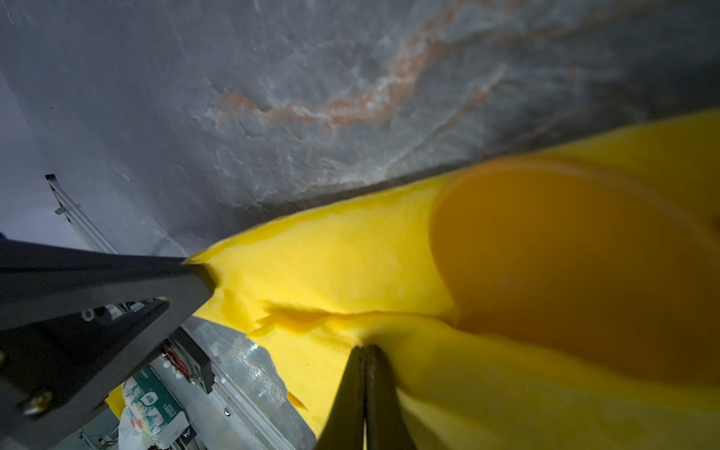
Q: Guess how far the spot at pixel (414, 385) is from the lens.
A: 7.7 cm
Q: What is the distance between the camera and the spot at pixel (192, 191)?
A: 13.3 cm
Q: whats closer to the camera the spot at pixel (317, 403) or the spot at pixel (305, 183)
A: the spot at pixel (305, 183)
